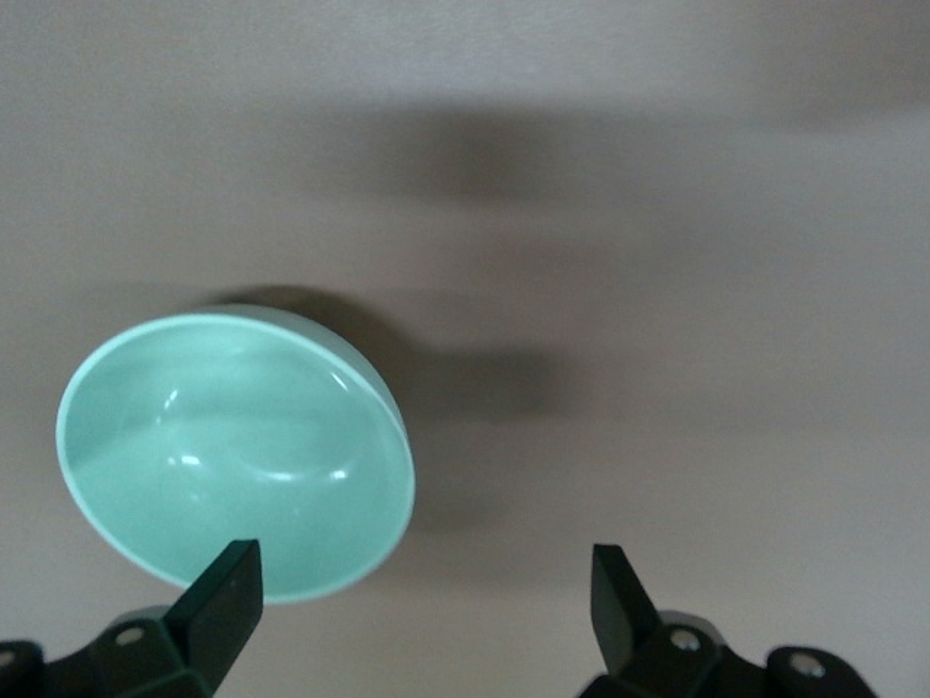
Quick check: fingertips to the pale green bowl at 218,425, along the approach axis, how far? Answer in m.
Close to 0.099 m.
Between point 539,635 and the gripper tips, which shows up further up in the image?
In the image, the gripper tips appear further up.
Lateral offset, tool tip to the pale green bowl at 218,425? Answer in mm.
104 mm left, more or less.
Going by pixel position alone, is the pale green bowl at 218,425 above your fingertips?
Yes.
